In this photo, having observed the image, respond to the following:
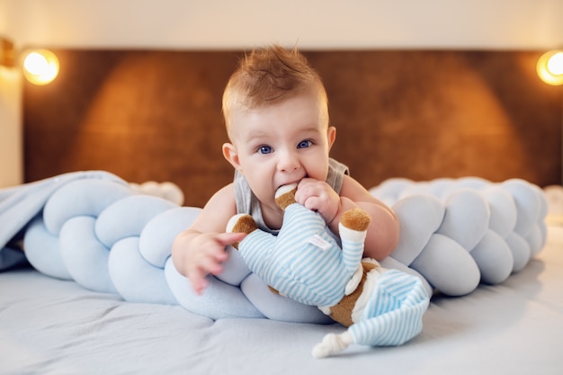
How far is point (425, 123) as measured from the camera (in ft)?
8.96

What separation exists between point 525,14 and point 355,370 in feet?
9.06

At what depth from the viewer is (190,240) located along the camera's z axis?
0.85 meters

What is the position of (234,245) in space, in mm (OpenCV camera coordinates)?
(-79, 98, 866)

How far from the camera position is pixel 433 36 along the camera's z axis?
9.14 feet

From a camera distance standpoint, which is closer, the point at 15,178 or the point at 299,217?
the point at 299,217

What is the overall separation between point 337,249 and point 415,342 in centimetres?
17

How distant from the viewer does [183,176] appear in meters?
2.74

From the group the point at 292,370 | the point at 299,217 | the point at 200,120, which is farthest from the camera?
the point at 200,120

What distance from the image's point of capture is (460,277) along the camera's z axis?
97cm

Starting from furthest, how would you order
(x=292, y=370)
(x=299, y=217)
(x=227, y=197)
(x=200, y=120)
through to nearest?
(x=200, y=120) > (x=227, y=197) > (x=299, y=217) > (x=292, y=370)

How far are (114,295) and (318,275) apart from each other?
1.59ft

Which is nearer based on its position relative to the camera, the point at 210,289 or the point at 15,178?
the point at 210,289

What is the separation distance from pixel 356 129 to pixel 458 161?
569mm

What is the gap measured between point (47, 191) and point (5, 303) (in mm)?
335

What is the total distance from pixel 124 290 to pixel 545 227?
1094mm

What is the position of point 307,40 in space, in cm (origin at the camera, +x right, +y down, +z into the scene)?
(14, -80, 280)

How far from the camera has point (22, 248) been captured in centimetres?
127

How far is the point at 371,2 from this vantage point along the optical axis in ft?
9.18

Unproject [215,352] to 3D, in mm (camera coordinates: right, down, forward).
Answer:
(-88, 221, 686)

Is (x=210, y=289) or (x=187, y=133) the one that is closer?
(x=210, y=289)

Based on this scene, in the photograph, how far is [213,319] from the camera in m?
0.87

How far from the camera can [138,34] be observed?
2789 millimetres
